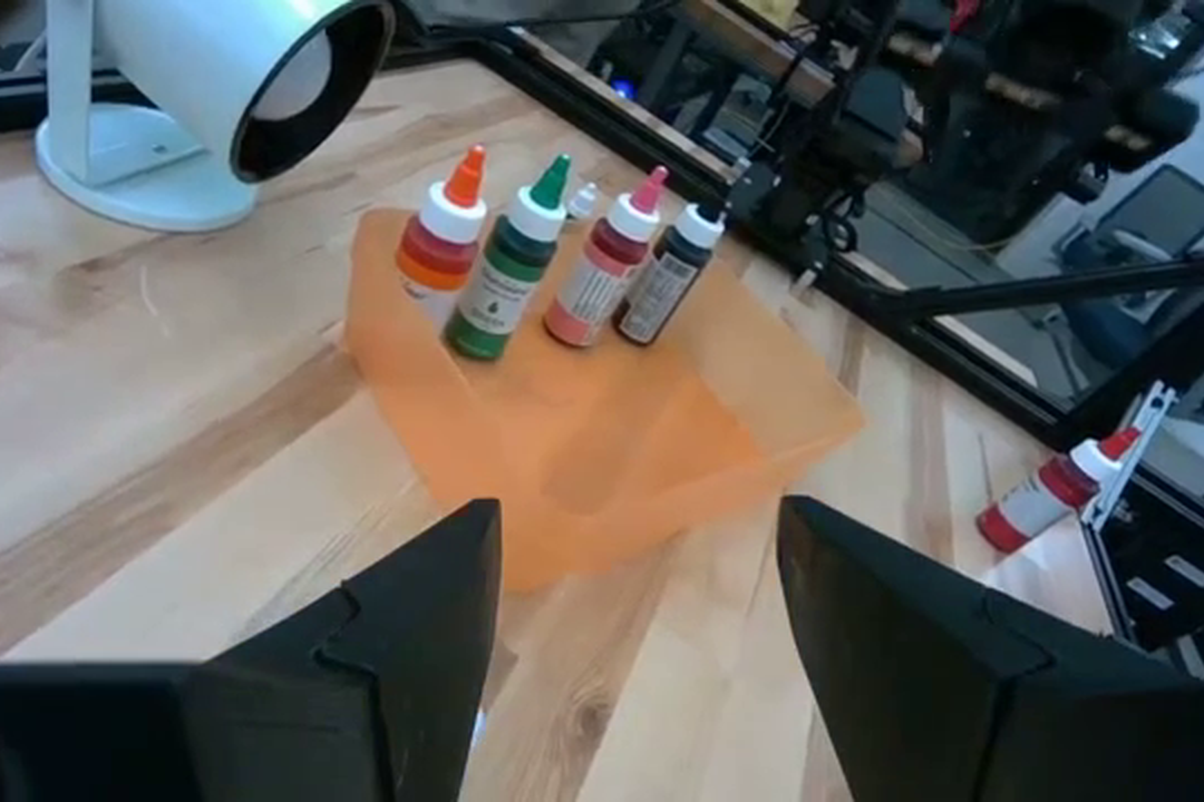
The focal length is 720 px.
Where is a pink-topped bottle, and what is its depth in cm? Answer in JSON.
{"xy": [616, 246], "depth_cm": 40.9}
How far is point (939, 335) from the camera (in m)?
0.755
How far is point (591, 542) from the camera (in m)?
0.300
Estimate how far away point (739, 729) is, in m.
0.315
